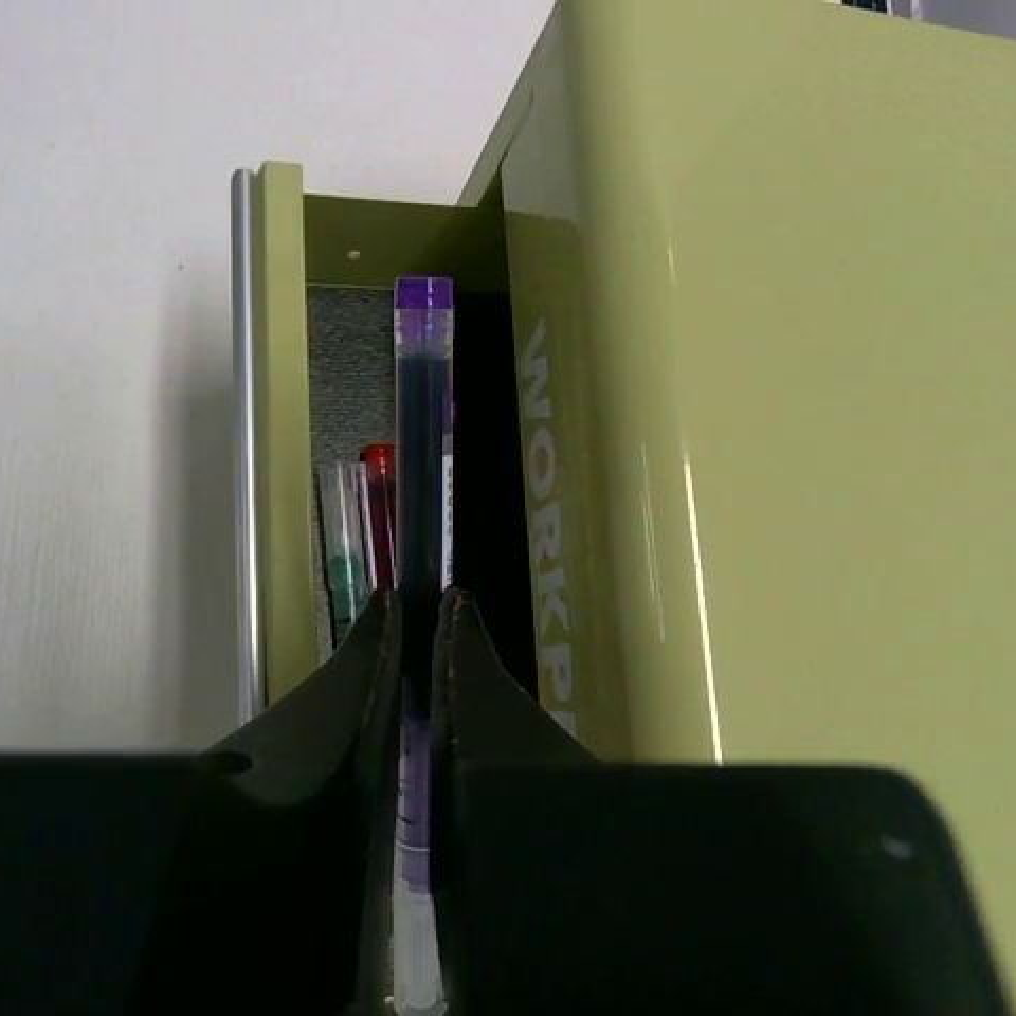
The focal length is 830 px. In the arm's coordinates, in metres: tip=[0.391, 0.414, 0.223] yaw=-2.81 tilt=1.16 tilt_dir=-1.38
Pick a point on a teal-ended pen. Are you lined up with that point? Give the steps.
Teal-ended pen: at (339, 555)
Spot straight below the gripper: (427, 612)
Offset right in the picture ≈ 0.001 m
Offset up in the picture ≈ 0.033 m
Picture right, in the arm's axes = (cos(yaw), sin(yaw)) = (cos(-2.81), sin(-2.81)) = (-0.946, -0.326)
Picture up, in the arm's axes = (-sin(yaw), cos(yaw)) = (0.326, -0.946)
Move = offset right × picture right + offset up × picture up = 0.001 × (-0.946, -0.326) + 0.033 × (0.326, -0.946) = (0.010, -0.032) m
Goal = tip + move = (0.391, 0.414) + (0.010, -0.032) = (0.401, 0.382) m
Length of the move = √(0.010² + (-0.032)²) = 0.034 m
Lined up (within 0.02 m)? 0.034 ≥ 0.02, so no
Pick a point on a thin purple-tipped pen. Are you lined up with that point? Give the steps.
Thin purple-tipped pen: at (424, 405)
Spot straight below the gripper: (427, 612)
Offset right in the picture ≈ -0.008 m
Offset up in the picture ≈ 0.029 m
Picture right, in the arm's axes = (cos(yaw), sin(yaw)) = (cos(-2.81), sin(-2.81)) = (-0.946, -0.326)
Picture up, in the arm's axes = (-sin(yaw), cos(yaw)) = (0.326, -0.946)
Move = offset right × picture right + offset up × picture up = -0.008 × (-0.946, -0.326) + 0.029 × (0.326, -0.946) = (0.017, -0.025) m
Goal = tip + move = (0.391, 0.414) + (0.017, -0.025) = (0.408, 0.389) m
Length of the move = √(0.017² + (-0.025)²) = 0.030 m
Lined up (within 0.02 m)? 0.030 ≥ 0.02, so no
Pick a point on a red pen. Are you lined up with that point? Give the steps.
Red pen: at (379, 498)
Spot straight below the gripper: (427, 612)
Offset right in the picture ≈ 0.011 m (as if seen from straight overhead; perspective puts the point's pixel left of the landing spot)
Offset up in the picture ≈ 0.051 m
Picture right, in the arm's axes = (cos(yaw), sin(yaw)) = (cos(-2.81), sin(-2.81)) = (-0.946, -0.326)
Picture up, in the arm's axes = (-sin(yaw), cos(yaw)) = (0.326, -0.946)
Move = offset right × picture right + offset up × picture up = 0.011 × (-0.946, -0.326) + 0.051 × (0.326, -0.946) = (0.006, -0.052) m
Goal = tip + move = (0.391, 0.414) + (0.006, -0.052) = (0.397, 0.362) m
Length of the move = √(0.006² + (-0.052)²) = 0.052 m
Lined up (within 0.02 m)? 0.052 ≥ 0.02, so no
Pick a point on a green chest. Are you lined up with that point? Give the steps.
Green chest: at (779, 382)
Spot straight below the gripper: (427, 612)
Offset right in the picture ≈ 0.074 m
Offset up in the picture ≈ 0.051 m
Picture right, in the arm's axes = (cos(yaw), sin(yaw)) = (cos(-2.81), sin(-2.81)) = (-0.946, -0.326)
Picture up, in the arm's axes = (-sin(yaw), cos(yaw)) = (0.326, -0.946)
Move = offset right × picture right + offset up × picture up = 0.074 × (-0.946, -0.326) + 0.051 × (0.326, -0.946) = (-0.053, -0.072) m
Goal = tip + move = (0.391, 0.414) + (-0.053, -0.072) = (0.338, 0.342) m
Length of the move = √((-0.053)² + (-0.072)²) = 0.089 m
Lined up (within 0.02 m)? 0.089 ≥ 0.02, so no
